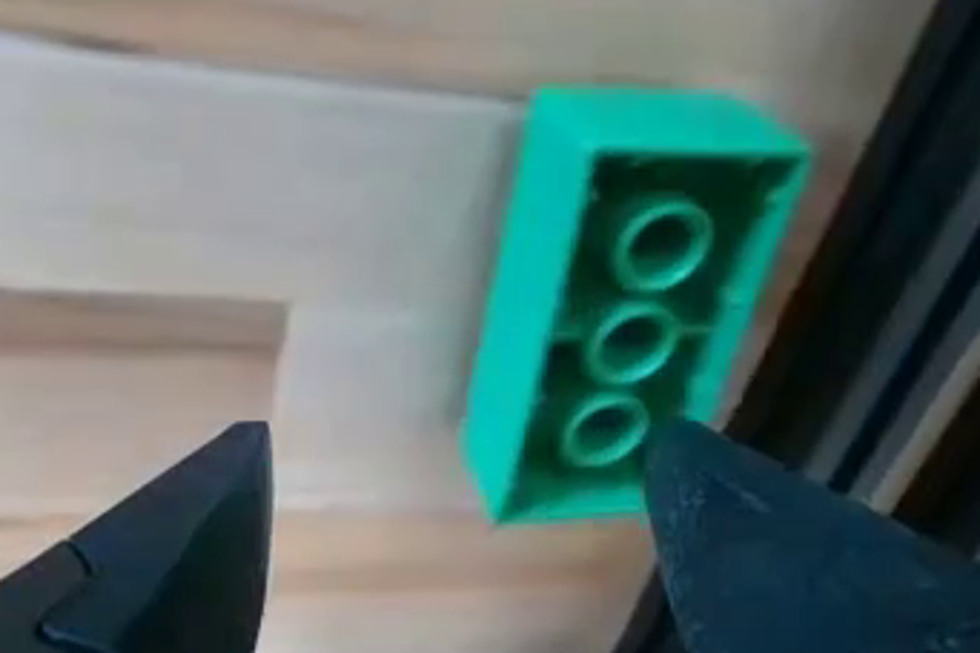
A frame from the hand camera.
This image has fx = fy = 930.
Q: How wide must the gripper open to fit around the green block (centimetres)? Digits only.
A: 3.7
Q: real length of the green block (centimetres)? Digits only.
A: 6.5
